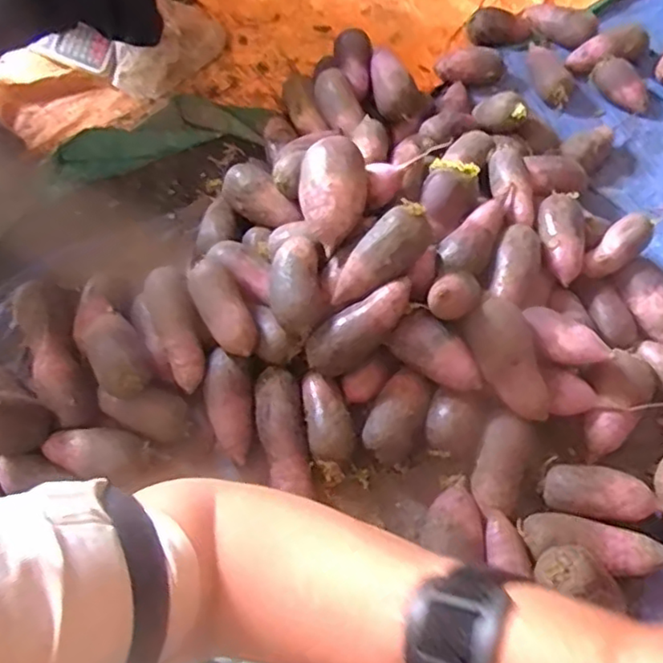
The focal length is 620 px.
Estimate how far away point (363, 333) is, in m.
0.81
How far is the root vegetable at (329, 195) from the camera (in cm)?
87.2
